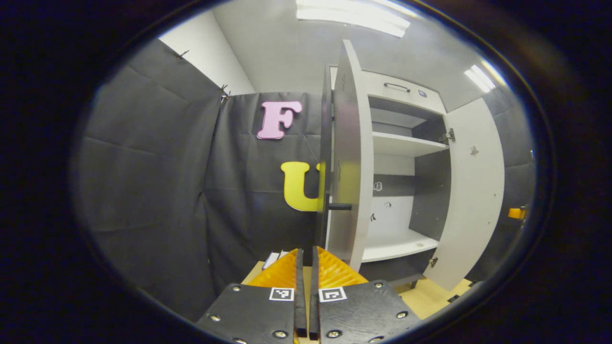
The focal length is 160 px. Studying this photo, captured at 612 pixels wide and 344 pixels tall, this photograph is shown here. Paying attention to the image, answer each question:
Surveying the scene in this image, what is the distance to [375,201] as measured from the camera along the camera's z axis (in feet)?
1.741

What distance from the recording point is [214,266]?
0.642m

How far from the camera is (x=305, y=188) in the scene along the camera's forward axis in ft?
2.390

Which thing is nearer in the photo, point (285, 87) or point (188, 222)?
point (188, 222)

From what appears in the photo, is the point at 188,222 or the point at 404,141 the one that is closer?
the point at 404,141

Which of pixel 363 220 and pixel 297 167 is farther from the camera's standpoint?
pixel 297 167

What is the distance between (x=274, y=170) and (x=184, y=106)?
0.895m

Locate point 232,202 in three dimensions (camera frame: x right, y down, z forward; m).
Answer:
(-0.370, 0.165, 0.710)

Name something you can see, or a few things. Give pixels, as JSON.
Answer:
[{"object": "tall white double-door shoe cabinet", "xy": [401, 143]}]

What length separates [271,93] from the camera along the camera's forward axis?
0.846 metres

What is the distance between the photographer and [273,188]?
72.2 cm

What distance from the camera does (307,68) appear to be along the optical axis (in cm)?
147.7

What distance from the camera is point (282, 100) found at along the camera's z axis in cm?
83.2

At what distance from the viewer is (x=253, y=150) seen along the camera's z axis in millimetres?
764

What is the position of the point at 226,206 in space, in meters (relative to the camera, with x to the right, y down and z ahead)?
(-0.405, 0.190, 0.705)

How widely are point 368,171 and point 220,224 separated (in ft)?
2.663

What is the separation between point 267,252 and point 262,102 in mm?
979

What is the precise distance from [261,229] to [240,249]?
0.627 feet
